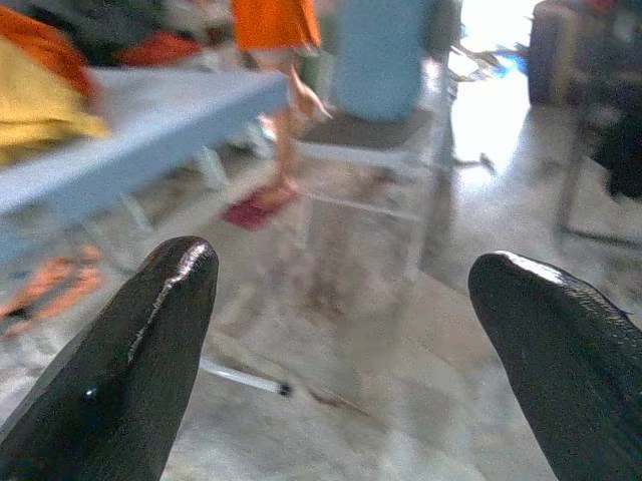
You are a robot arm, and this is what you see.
Prompt: Along the viewing direction, how far away is the spot at [390, 439]?
Response: 87.5 cm

Prompt: Quick one: depth of the spot at [608, 361]?
Response: 6.0 cm

Prompt: How far away does the spot at [601, 327] sit from the point where this was shot?
Response: 6.5 cm

Prompt: Work out whether the spot at [129, 297] or the spot at [436, 366] is the more distant one.
Response: The spot at [436, 366]

